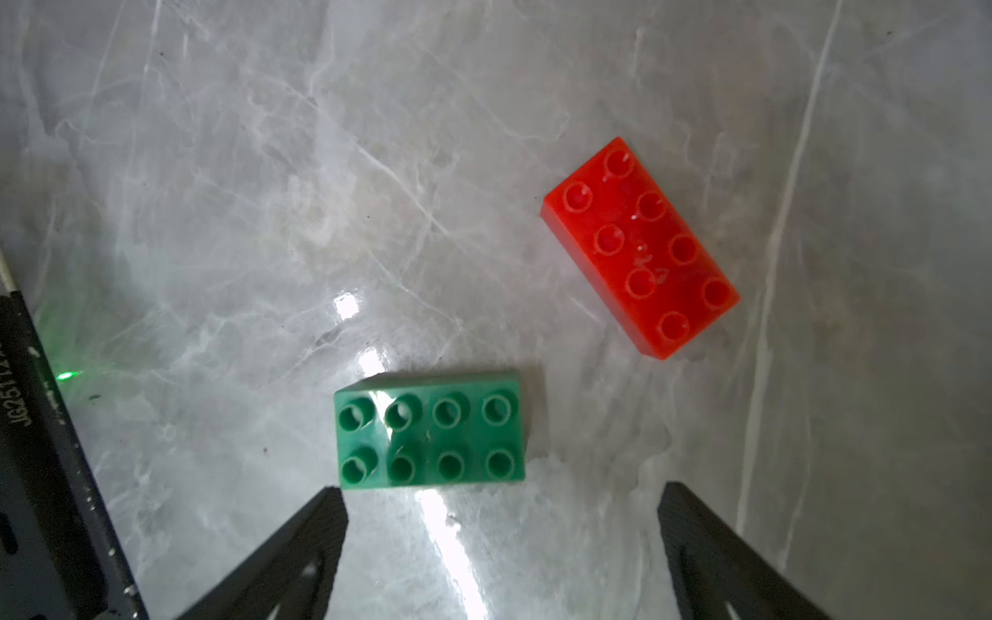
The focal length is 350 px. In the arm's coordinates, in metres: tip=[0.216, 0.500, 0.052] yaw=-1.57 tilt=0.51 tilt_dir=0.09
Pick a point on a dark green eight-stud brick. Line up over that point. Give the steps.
Dark green eight-stud brick: at (428, 431)
Where the gripper would land: (498, 479)
Offset right in the image ≈ -0.024 m
Offset up in the image ≈ 0.014 m
Image right, in the arm's axes = (cos(yaw), sin(yaw)) = (cos(-1.57), sin(-1.57)) = (0.001, -1.000)
Image up, in the arm's axes = (-sin(yaw), cos(yaw)) = (1.000, 0.001)
Move = offset right * image right + offset up * image up = -0.024 * (0.001, -1.000) + 0.014 * (1.000, 0.001) = (0.014, 0.024) m
Target = tip + move = (0.216, 0.500) + (0.014, 0.024) = (0.230, 0.524) m
Distance to move = sqrt(0.014^2 + 0.024^2) = 0.028 m
Lined up already (within 0.02 m)? 0.028 >= 0.02, so no
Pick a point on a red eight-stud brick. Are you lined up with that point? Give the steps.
Red eight-stud brick: at (642, 246)
Where the gripper would land: (498, 479)
Offset right in the image ≈ 0.046 m
Offset up in the image ≈ 0.071 m
Image right, in the arm's axes = (cos(yaw), sin(yaw)) = (cos(-1.57), sin(-1.57)) = (0.001, -1.000)
Image up, in the arm's axes = (-sin(yaw), cos(yaw)) = (1.000, 0.001)
Move = offset right * image right + offset up * image up = 0.046 * (0.001, -1.000) + 0.071 * (1.000, 0.001) = (0.071, -0.046) m
Target = tip + move = (0.216, 0.500) + (0.071, -0.046) = (0.287, 0.454) m
Distance to move = sqrt(0.071^2 + (-0.046)^2) = 0.085 m
Lined up (within 0.02 m)? 0.085 >= 0.02, so no
